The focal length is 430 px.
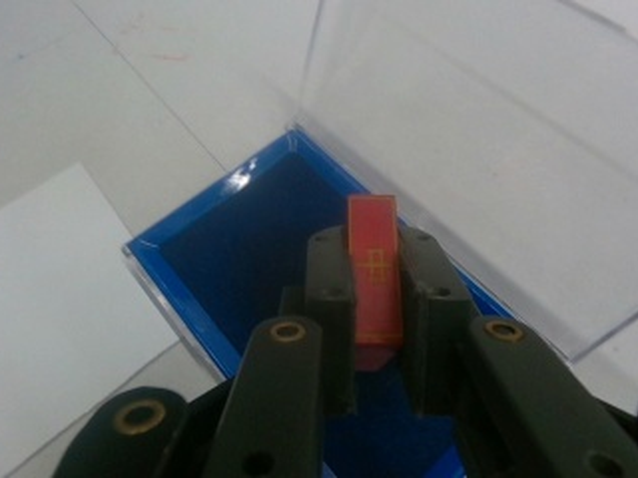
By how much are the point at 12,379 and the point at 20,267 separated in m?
0.046

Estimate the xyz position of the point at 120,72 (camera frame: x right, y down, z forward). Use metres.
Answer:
(-0.105, -0.088, 0.230)

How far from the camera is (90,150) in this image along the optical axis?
0.678ft

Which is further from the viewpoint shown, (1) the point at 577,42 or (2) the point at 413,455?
(1) the point at 577,42

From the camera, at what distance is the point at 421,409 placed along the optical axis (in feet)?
0.253

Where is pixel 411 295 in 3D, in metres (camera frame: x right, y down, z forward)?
(0.017, 0.011, 0.081)

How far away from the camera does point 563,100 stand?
0.660 ft

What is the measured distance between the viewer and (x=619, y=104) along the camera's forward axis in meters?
0.198

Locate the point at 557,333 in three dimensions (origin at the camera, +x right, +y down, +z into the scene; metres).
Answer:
(0.086, 0.034, 0.153)

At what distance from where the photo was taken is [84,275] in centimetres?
17.6

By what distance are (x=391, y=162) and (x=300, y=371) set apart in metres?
0.144

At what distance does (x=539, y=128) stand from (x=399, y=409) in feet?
0.468

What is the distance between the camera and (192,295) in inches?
5.99

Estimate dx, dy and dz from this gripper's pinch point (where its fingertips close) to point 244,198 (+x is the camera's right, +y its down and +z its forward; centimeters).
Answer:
(-4.1, -2.2, 5.7)

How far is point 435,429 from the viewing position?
5.03 inches

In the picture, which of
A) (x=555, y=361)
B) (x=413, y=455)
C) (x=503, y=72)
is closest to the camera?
(x=555, y=361)

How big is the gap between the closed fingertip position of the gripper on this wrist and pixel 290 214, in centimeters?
6.0

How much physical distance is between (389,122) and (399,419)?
0.131m

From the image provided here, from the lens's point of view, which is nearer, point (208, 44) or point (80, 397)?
point (80, 397)

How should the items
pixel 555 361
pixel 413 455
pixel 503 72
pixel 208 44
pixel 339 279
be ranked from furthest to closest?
pixel 208 44 → pixel 503 72 → pixel 413 455 → pixel 339 279 → pixel 555 361

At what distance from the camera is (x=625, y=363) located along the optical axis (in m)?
0.147

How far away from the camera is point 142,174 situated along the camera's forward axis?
0.650 ft

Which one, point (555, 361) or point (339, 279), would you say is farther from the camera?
point (339, 279)

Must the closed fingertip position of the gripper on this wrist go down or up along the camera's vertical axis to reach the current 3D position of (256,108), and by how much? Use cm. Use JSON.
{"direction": "up", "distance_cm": 7.0}

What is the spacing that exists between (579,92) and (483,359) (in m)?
0.193

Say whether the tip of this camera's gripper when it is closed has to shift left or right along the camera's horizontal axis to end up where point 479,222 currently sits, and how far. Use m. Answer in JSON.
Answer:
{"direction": "right", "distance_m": 0.054}
